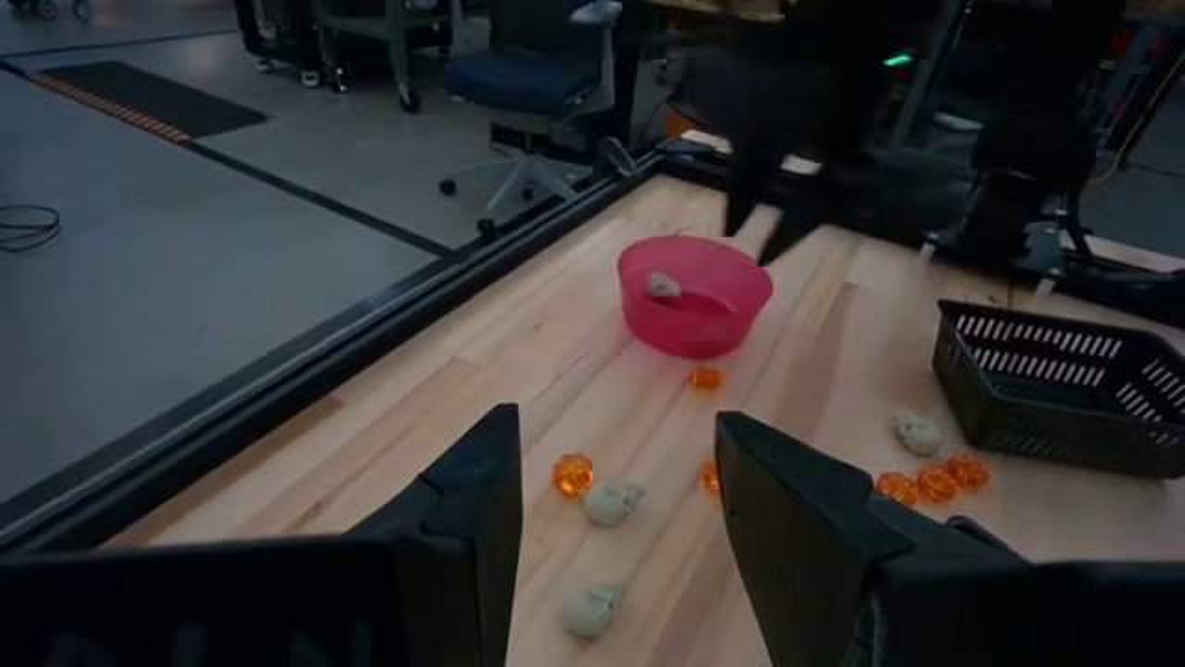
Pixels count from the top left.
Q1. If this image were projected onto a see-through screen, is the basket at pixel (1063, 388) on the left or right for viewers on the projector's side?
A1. Right

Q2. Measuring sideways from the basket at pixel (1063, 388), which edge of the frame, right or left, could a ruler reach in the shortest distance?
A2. Right

